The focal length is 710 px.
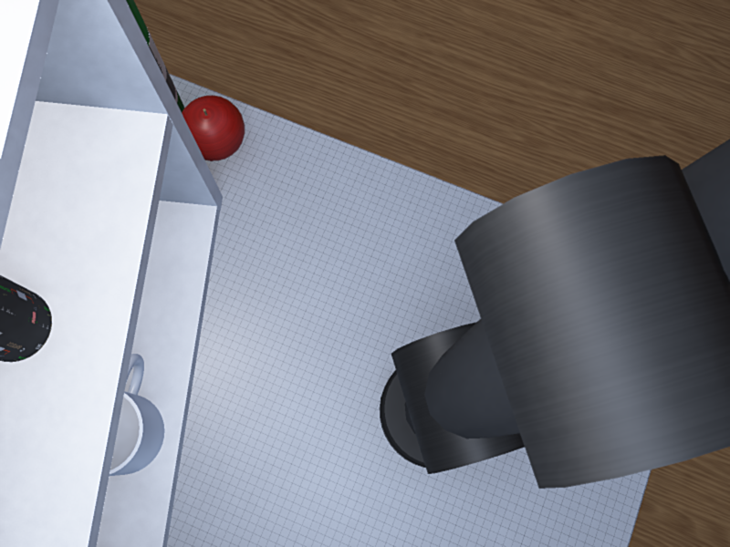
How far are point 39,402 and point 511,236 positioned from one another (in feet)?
1.297

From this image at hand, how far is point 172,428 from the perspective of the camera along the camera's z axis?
706 millimetres

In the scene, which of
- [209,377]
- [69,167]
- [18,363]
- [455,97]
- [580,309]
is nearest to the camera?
[580,309]

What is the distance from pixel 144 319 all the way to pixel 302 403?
184 mm

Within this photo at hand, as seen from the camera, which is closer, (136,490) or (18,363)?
(18,363)

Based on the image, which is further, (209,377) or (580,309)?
(209,377)

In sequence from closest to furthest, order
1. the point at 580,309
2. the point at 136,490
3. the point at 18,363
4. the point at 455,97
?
the point at 580,309 → the point at 18,363 → the point at 136,490 → the point at 455,97

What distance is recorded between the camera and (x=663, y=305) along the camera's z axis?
0.725ft

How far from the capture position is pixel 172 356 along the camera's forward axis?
72.4cm

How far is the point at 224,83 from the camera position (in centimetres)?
149.3

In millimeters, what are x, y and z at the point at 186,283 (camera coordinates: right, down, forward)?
(-186, 11, 743)

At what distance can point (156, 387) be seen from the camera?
71.6 cm

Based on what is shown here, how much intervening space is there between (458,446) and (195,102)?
460 millimetres

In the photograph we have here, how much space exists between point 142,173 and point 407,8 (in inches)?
45.18

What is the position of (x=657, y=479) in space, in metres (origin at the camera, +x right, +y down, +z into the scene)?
(0.538, 0.380, 1.311)

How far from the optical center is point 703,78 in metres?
1.517

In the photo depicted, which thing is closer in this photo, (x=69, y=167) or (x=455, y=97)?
(x=69, y=167)

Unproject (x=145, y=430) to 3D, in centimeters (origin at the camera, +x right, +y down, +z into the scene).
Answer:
(-19.7, 14.1, 64.0)

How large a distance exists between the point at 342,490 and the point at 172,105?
401 millimetres

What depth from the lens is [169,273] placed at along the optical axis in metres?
0.745

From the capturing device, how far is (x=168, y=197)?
2.466 ft

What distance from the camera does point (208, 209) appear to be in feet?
2.505

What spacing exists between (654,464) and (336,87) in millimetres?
1367
